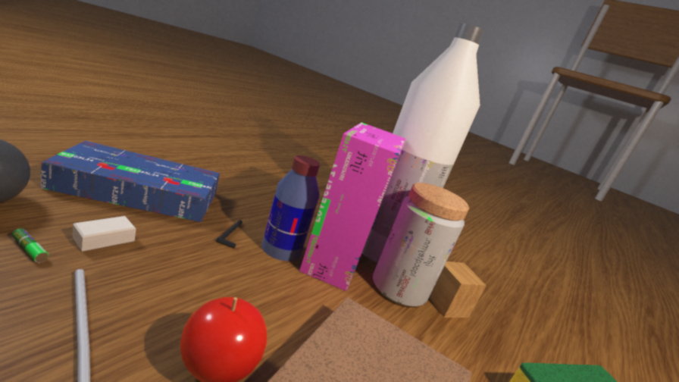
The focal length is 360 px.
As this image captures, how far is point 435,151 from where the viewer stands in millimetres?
431

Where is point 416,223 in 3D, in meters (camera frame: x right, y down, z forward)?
(0.082, 0.034, 0.382)

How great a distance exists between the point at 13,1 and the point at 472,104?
2.101m

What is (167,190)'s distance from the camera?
426mm

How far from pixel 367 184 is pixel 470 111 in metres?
0.161

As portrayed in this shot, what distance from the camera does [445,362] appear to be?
31.1 cm

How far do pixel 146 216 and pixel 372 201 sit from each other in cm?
26.7

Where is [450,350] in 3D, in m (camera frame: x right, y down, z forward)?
(0.115, 0.165, 0.372)

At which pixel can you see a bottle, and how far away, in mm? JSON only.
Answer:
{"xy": [431, 129], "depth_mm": 423}

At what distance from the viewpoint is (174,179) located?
1.496ft

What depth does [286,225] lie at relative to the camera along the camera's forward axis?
0.409 metres

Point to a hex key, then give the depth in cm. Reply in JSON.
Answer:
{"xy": [226, 233], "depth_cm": 43.1}

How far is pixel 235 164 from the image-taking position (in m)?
0.652

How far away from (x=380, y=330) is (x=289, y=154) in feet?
1.778

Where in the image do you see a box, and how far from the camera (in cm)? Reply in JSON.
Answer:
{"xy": [130, 180], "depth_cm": 41.9}

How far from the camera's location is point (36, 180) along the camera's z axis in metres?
0.421

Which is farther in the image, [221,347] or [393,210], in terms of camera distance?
[393,210]

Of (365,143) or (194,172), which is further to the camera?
(194,172)

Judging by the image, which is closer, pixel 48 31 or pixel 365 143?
pixel 365 143

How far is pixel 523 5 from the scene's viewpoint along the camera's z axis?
7.409ft
